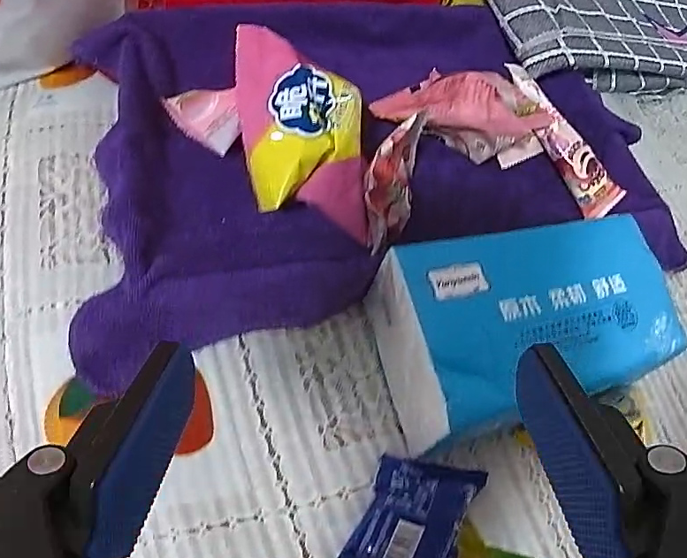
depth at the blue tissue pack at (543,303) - 23.8 centimetres.
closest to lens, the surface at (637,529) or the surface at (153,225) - The surface at (637,529).
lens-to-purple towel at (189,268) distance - 24.3 centimetres.
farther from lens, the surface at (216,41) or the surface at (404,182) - The surface at (216,41).
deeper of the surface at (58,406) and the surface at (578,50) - The surface at (578,50).
